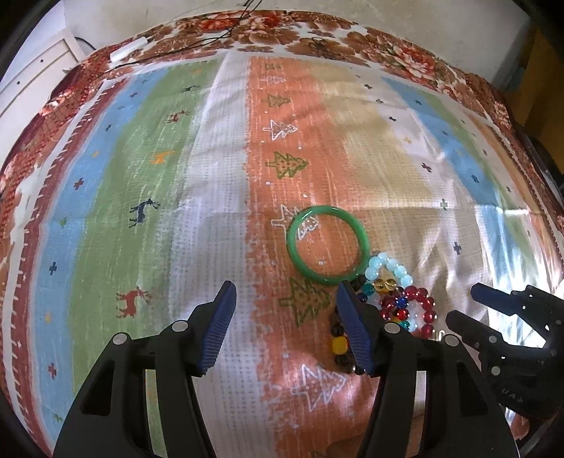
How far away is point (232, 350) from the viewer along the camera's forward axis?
134mm

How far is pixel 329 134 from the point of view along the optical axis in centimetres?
25.0

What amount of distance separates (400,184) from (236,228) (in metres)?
0.188

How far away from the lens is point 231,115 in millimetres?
250

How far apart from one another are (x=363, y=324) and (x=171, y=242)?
15.5 centimetres

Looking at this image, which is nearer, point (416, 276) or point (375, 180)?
point (416, 276)

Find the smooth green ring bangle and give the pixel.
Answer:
(328,249)

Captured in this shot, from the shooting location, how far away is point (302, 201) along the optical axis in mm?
201

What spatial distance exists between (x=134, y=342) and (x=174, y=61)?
1.857 feet

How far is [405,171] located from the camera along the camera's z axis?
23.3 centimetres

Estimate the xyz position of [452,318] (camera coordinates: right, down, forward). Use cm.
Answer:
(12.8, 6.5, 11.9)

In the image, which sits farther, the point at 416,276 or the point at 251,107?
the point at 251,107

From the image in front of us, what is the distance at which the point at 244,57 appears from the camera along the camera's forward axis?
1.150 feet

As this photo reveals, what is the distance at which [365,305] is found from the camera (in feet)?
0.297

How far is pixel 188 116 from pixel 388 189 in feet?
0.891

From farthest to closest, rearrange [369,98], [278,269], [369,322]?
[369,98] → [278,269] → [369,322]

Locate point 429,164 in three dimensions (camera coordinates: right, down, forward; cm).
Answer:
(20.5, -9.8, 25.0)

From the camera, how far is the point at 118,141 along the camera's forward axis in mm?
214
